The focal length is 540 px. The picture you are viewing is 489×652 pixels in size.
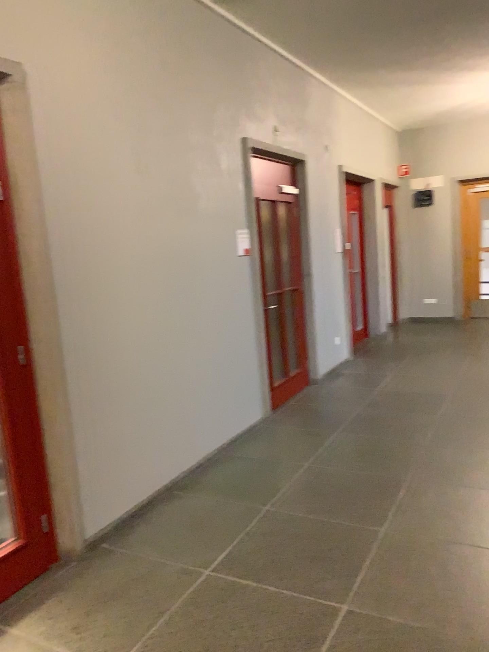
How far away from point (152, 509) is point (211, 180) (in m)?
2.43

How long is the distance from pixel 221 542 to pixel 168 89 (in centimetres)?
288

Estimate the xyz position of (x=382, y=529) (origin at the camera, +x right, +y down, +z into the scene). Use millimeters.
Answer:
(734, 1116, 2861)

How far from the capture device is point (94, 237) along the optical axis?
3037 millimetres

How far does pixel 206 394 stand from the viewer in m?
4.11

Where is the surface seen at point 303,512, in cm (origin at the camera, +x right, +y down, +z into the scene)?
(34, 111, 311)

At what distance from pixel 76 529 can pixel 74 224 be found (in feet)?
5.29

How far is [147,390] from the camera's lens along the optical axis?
11.3 ft

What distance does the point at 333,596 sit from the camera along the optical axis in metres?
2.35

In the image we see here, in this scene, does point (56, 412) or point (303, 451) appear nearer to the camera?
point (56, 412)

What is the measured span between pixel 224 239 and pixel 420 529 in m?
2.58

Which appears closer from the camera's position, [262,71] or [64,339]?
[64,339]

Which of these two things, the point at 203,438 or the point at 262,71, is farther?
the point at 262,71

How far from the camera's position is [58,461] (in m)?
2.74

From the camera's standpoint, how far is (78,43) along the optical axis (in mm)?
2920

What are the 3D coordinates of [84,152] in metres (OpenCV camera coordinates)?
(-0.87, -0.91, 2.96)

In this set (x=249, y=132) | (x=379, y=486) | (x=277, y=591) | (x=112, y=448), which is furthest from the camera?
(x=249, y=132)

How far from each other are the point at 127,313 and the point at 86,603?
1572 millimetres

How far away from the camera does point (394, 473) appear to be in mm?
3521

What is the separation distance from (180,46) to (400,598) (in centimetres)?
363

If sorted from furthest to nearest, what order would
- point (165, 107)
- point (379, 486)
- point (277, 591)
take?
1. point (165, 107)
2. point (379, 486)
3. point (277, 591)

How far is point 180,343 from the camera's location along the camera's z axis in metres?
3.82

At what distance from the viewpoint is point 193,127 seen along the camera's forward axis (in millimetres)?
3961
